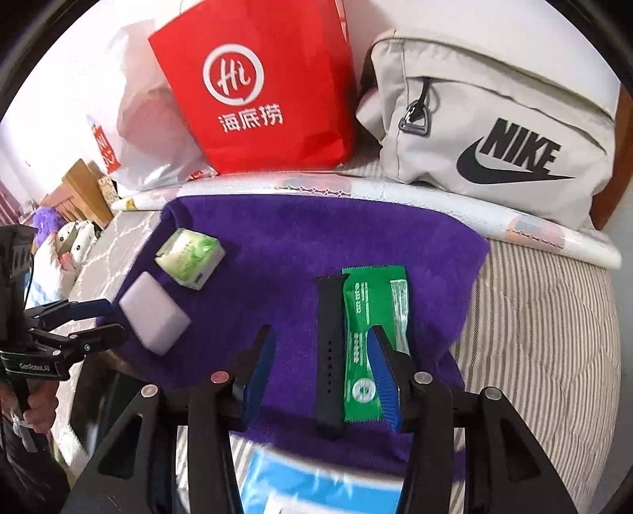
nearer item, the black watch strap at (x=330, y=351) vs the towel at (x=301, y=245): The black watch strap
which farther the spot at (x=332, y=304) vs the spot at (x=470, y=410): The spot at (x=332, y=304)
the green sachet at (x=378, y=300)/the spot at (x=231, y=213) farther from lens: The spot at (x=231, y=213)
